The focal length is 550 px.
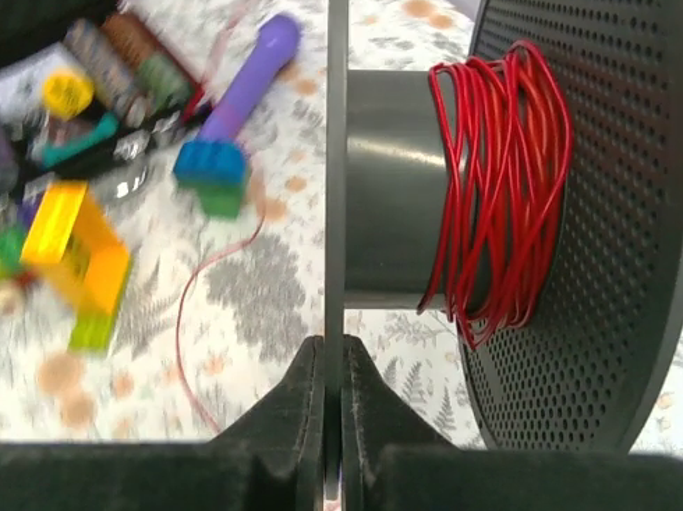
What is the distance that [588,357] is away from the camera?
5.41 inches

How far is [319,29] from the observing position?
27.41 inches

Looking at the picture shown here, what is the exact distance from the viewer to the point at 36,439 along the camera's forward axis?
42.8 centimetres

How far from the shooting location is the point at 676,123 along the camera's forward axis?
0.11 m

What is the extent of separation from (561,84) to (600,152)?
32mm

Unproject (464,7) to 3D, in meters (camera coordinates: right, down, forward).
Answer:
(0.157, -0.315, 0.706)

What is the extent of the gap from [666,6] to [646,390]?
7.9cm

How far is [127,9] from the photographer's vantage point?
67.1 cm

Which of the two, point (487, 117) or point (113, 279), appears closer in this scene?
point (487, 117)

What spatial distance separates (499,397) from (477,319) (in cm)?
3.3

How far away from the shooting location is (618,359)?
0.408 feet

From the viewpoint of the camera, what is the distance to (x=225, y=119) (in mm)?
575

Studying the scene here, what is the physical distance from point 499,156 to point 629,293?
5.3 cm

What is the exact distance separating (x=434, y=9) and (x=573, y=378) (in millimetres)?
671

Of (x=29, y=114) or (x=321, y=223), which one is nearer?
(x=321, y=223)

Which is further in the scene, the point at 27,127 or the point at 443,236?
the point at 27,127

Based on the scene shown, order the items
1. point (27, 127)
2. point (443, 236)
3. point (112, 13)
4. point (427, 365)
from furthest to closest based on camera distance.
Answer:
point (112, 13) → point (27, 127) → point (427, 365) → point (443, 236)

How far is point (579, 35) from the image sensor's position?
0.15m

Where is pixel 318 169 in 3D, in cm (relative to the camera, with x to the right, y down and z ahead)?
(-2.4, -8.9, 57.3)

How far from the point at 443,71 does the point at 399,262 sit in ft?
0.20

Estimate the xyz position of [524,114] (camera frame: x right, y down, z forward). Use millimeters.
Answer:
(53, -41, 160)

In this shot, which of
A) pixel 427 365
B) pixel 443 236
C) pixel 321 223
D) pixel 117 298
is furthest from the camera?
pixel 321 223

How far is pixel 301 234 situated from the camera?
529 mm
